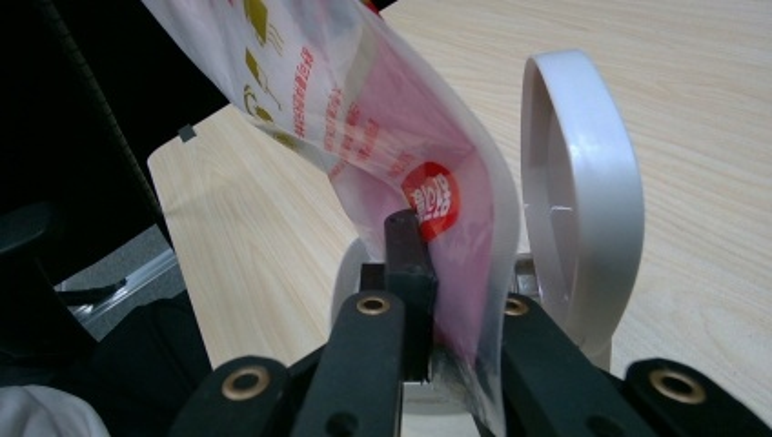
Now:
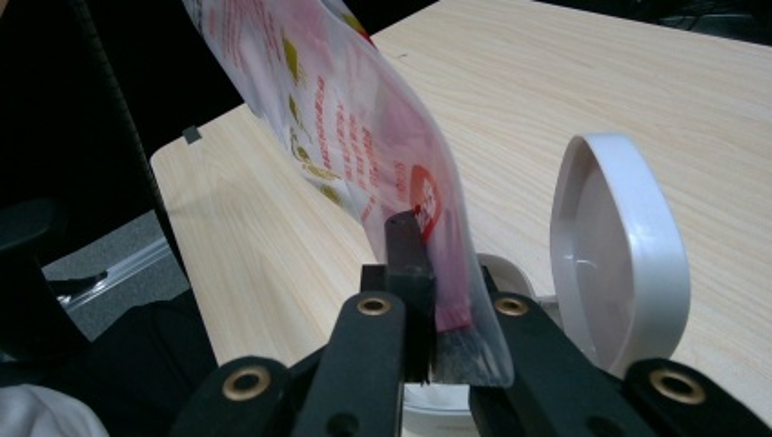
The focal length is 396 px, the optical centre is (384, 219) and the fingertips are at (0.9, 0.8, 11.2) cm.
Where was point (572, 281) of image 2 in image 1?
[548, 233]
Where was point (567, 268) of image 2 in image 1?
[542, 220]
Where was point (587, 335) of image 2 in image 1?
[562, 286]
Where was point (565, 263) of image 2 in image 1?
[540, 214]
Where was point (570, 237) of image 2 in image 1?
[544, 186]
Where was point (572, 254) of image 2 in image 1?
[547, 203]
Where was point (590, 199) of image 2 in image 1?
[557, 138]
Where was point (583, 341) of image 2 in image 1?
[558, 293]
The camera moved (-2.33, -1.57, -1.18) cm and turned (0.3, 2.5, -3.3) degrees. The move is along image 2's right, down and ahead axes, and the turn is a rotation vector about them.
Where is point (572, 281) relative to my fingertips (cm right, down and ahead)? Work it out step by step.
In image 1: (548, 233)
Lens distortion: small
Corrected for the turn = (548, 233) rotated by (-0.3, -2.5, 3.3) degrees = (527, 244)
Shift in x = 527 - 572 = -45 px
Pixels from centre = 527 - 384 = 143 px
Depth = (focal length * move right - pixels from centre * move ahead) / shift = (396 * (-2.33) - 143 * (-1.18)) / (-45) = (-922.68 - (-168.74)) / (-45) = -753.94 / (-45) = 16.8 cm
Right of the camera = (x - centre x) * depth / focal length = (572 - 384) * 16.8 / 396 = 8.0 cm
Down from the camera = (y - centre y) * depth / focal length = (281 - 219) * 16.8 / 396 = 2.6 cm
From the fingertips = (right, down, depth) - fingertips = (8.0, 2.6, 16.8) - (0.9, 0.8, 11.2) = (7.1, 1.8, 5.6) cm
Between the fingers? no
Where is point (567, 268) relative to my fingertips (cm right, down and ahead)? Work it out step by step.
In image 1: (542, 220)
Lens distortion: small
Corrected for the turn = (542, 220) rotated by (-0.3, -2.5, 3.3) degrees = (522, 230)
Shift in x = 522 - 567 = -45 px
Pixels from centre = 522 - 384 = 138 px
Depth = (focal length * move right - pixels from centre * move ahead) / shift = (396 * (-2.33) - 138 * (-1.18)) / (-45) = (-922.68 - (-162.84)) / (-45) = -759.84 / (-45) = 16.9 cm
Right of the camera = (x - centre x) * depth / focal length = (567 - 384) * 16.9 / 396 = 7.8 cm
Down from the camera = (y - centre y) * depth / focal length = (268 - 219) * 16.9 / 396 = 2.1 cm
From the fingertips = (right, down, depth) - fingertips = (7.8, 2.1, 16.9) - (0.9, 0.8, 11.2) = (6.9, 1.3, 5.7) cm
Between the fingers? no
